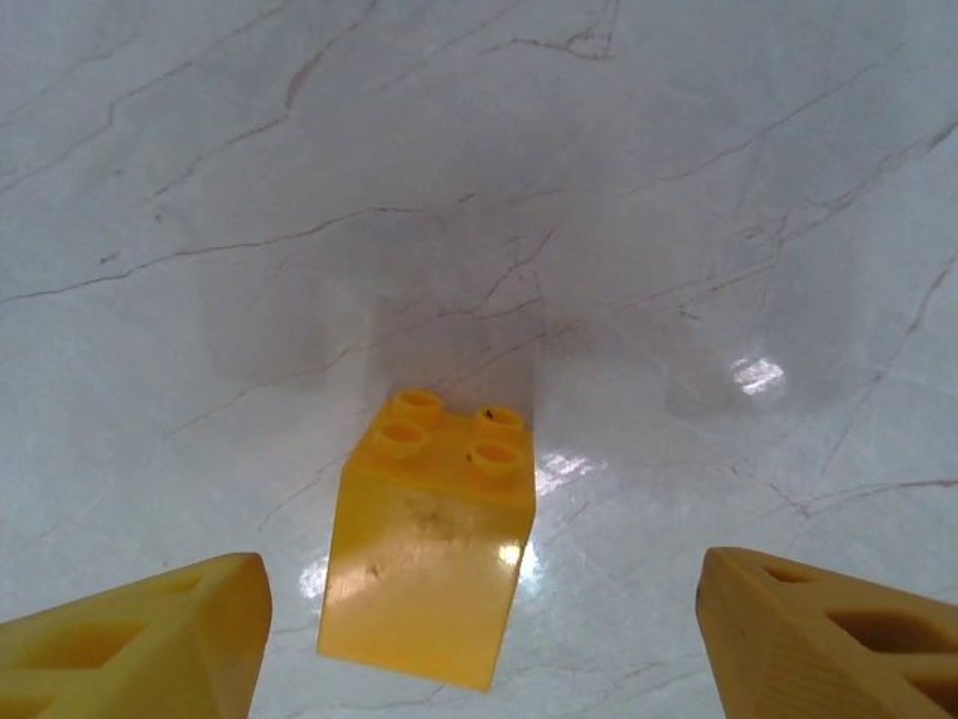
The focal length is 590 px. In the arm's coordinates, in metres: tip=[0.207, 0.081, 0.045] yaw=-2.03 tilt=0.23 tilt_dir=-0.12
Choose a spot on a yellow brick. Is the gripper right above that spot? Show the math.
Yellow brick: at (437, 487)
Going straight down, the gripper lands at: (482, 573)
Offset right in the picture ≈ -0.008 m
Offset up in the picture ≈ 0.015 m
Picture right, in the arm's axes = (cos(yaw), sin(yaw)) = (cos(-2.03), sin(-2.03)) = (-0.443, -0.896)
Picture up, in the arm's axes = (-sin(yaw), cos(yaw)) = (0.896, -0.443)
Move = offset right × picture right + offset up × picture up = -0.008 × (-0.443, -0.896) + 0.015 × (0.896, -0.443) = (0.017, 0.001) m
Goal = tip + move = (0.207, 0.081) + (0.017, 0.001) = (0.224, 0.082) m
Length of the move = √(0.017² + 0.001²) = 0.017 m
Lined up (within 0.02 m)? 0.017 < 0.02, so yes
